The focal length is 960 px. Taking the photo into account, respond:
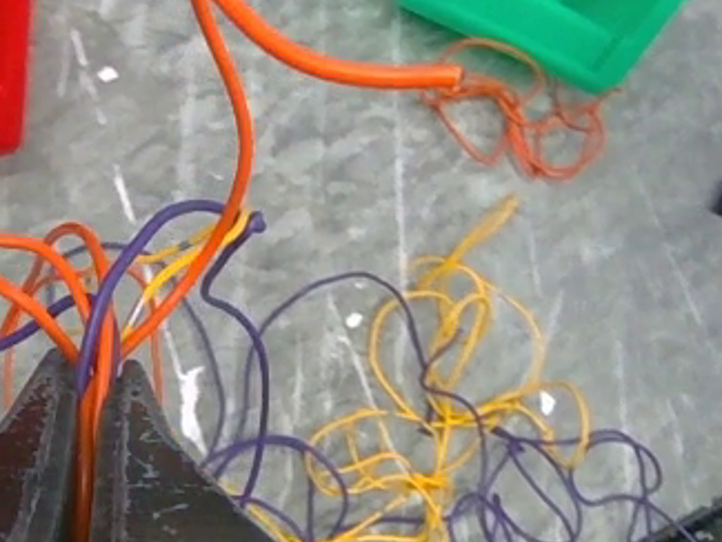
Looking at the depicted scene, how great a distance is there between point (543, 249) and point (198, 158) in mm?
182

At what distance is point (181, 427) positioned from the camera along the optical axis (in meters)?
0.353

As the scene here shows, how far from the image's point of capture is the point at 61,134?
1.149ft

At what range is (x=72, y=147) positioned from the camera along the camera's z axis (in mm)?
352

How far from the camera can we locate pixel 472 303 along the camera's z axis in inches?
17.68

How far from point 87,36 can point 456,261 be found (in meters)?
0.191

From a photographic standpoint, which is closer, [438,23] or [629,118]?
[438,23]

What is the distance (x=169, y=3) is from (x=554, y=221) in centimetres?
21.4

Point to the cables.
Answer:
(434, 485)

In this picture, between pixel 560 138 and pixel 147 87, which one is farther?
pixel 560 138

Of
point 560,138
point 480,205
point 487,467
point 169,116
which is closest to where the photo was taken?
point 169,116

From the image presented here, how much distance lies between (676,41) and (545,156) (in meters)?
0.137

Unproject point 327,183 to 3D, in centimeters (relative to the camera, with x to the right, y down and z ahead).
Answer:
(-1.6, -3.8, 41.8)

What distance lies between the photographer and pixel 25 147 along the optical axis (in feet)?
1.117

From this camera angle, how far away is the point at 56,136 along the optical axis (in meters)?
0.349

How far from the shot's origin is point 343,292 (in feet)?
1.345

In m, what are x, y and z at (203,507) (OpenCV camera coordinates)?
(-0.014, 0.021, 0.086)

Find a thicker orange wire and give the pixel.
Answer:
(247,23)

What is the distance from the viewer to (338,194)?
1.378 ft
